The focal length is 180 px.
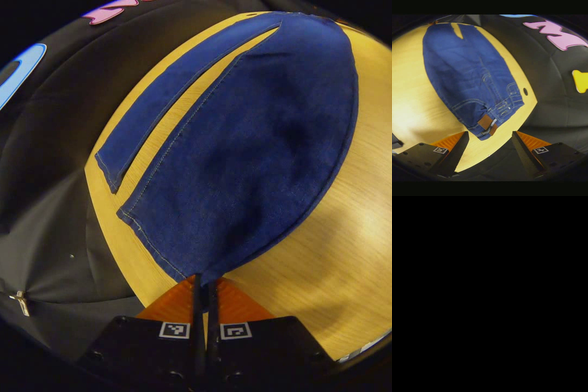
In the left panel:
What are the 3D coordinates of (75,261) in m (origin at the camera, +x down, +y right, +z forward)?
(0.224, -0.378, 0.406)

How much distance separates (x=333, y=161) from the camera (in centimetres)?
8.7

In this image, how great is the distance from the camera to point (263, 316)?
6.4 centimetres

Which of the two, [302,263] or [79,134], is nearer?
[302,263]

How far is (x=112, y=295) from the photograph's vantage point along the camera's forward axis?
39.8 centimetres

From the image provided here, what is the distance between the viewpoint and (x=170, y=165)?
0.188 m

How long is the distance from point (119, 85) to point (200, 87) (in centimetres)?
34.8

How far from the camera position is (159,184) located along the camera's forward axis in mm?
191

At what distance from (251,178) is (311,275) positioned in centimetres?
9.2

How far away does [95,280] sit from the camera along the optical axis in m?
0.407

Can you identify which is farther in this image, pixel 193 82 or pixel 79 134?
pixel 79 134

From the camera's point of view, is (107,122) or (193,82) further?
(107,122)

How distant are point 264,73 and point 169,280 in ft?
0.880

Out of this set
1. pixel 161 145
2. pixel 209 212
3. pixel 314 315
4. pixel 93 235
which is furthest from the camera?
pixel 93 235

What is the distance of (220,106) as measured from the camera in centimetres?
16.3

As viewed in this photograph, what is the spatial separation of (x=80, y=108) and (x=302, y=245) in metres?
0.547

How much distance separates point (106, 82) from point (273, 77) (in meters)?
0.448

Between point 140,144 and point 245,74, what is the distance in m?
0.186

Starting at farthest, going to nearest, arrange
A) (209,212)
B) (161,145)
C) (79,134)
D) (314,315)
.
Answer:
(79,134) → (161,145) → (209,212) → (314,315)

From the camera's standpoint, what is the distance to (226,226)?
5.13 inches

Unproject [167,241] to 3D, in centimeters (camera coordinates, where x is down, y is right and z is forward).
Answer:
(5.2, -2.9, 16.6)

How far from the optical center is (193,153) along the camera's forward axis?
0.558ft

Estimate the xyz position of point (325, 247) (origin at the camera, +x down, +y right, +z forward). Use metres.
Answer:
(0.037, 0.083, 0.085)
